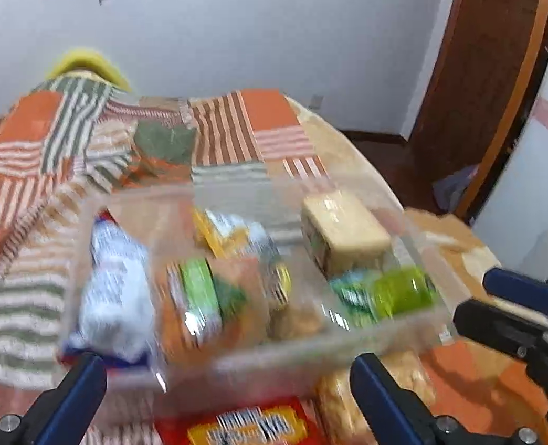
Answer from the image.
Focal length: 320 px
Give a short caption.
Assorted packages in a see-through bin on a colorful patchwork cloth.

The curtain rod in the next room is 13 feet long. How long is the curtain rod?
13 feet

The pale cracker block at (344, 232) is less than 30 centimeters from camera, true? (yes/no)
yes

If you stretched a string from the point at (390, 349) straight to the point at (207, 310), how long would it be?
The distance of the point at (390, 349) from the point at (207, 310) is about 13.1 centimeters.

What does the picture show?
A clear plastic bin holding several packaged items sits on a patterned patchwork cloth, with dark gripper parts at the edges of the view.

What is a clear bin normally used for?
It is used for storing and organizing small items.

